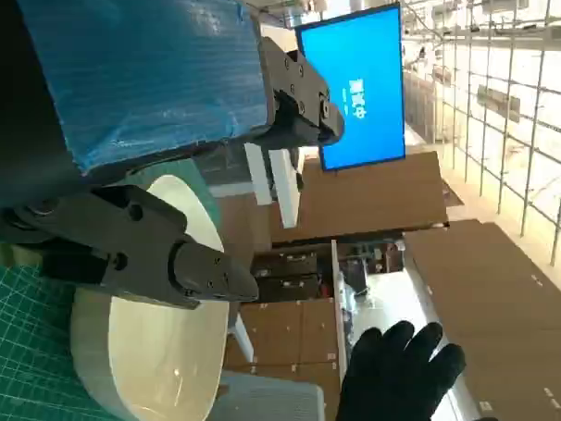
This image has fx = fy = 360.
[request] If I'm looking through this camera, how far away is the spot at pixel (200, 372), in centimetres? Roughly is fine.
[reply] 41 centimetres.
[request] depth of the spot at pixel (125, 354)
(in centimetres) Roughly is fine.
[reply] 33 centimetres.
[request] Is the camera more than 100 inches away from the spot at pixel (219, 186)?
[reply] No.
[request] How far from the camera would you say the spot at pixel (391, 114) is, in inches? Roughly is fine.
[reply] 54 inches.
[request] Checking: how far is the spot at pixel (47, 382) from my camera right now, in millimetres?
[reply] 248 millimetres.
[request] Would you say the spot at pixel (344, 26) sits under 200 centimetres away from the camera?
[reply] Yes.
